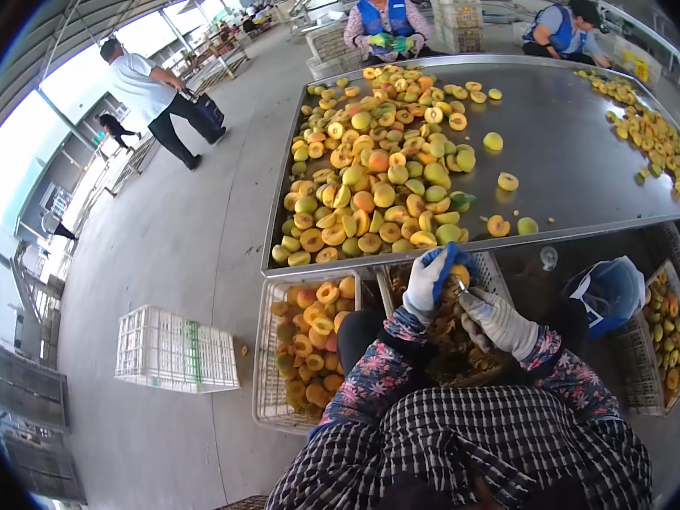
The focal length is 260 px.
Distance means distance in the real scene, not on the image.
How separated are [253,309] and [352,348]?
89.4 cm

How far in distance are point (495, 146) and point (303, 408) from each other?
112.1 centimetres

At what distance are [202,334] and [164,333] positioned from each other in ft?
0.701

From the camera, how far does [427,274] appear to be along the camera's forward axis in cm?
37.8

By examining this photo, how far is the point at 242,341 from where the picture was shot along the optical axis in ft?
3.913

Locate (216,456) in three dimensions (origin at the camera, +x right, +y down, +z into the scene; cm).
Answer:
(-63.3, 99.4, 91.2)

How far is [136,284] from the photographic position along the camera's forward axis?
1863mm

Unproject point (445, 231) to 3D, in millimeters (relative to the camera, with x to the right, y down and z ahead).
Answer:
(246, -57, 579)

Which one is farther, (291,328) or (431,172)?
(291,328)

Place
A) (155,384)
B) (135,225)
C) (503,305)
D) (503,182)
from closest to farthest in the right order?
(503,305) < (503,182) < (155,384) < (135,225)

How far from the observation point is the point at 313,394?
790mm

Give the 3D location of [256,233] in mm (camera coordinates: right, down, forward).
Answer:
(-511, -129, 1543)

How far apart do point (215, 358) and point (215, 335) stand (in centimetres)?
12.3

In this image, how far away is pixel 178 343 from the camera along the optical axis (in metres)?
0.857

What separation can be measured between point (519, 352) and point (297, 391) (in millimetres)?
745

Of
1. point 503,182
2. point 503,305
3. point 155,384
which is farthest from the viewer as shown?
point 155,384

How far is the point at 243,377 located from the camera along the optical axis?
42.66 inches

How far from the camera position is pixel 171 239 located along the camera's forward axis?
6.100ft

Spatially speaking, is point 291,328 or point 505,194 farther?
point 291,328

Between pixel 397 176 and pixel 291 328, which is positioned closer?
pixel 397 176

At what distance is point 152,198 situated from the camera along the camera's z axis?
96.56 inches

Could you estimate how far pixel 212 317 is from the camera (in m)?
1.343

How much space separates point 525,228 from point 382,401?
1.706 ft
